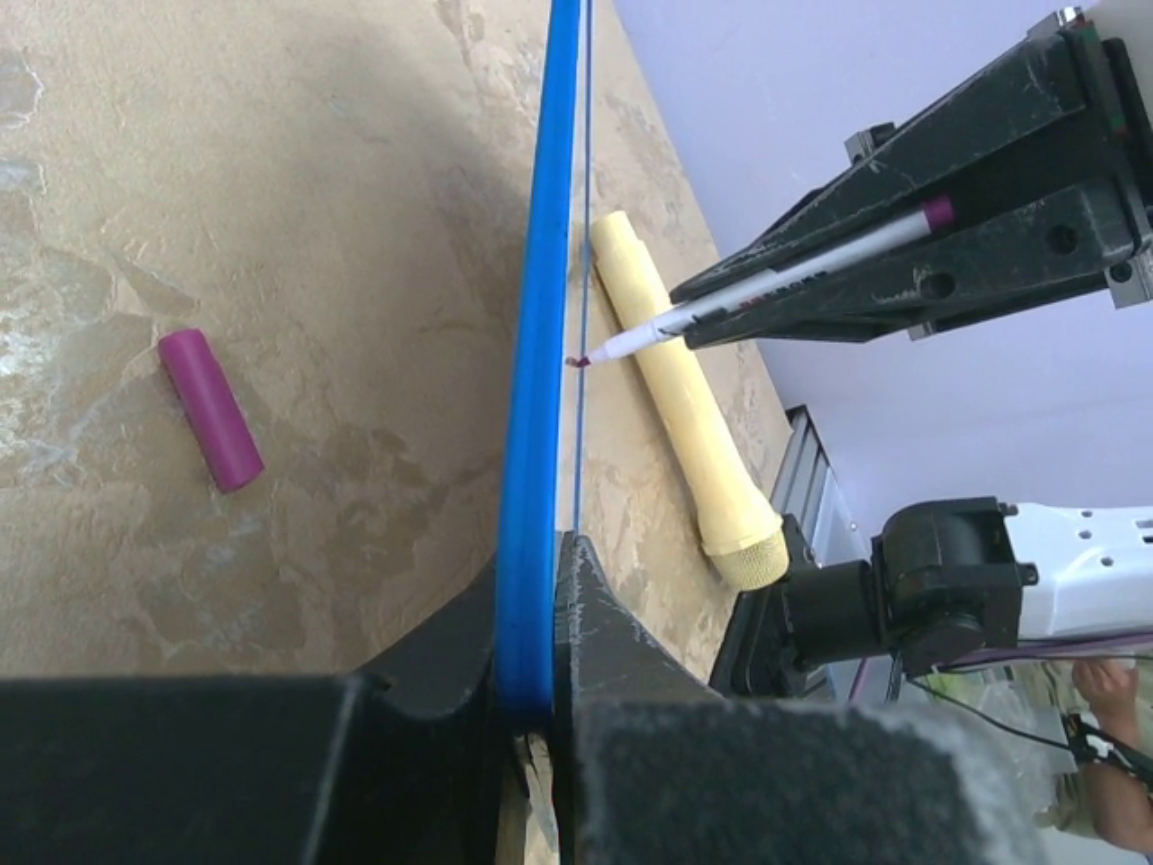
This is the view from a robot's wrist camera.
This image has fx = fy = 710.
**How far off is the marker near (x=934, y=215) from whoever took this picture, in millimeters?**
about 209 mm

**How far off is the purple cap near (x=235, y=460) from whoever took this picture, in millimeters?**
about 178 mm

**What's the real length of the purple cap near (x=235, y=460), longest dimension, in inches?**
about 1.6 in

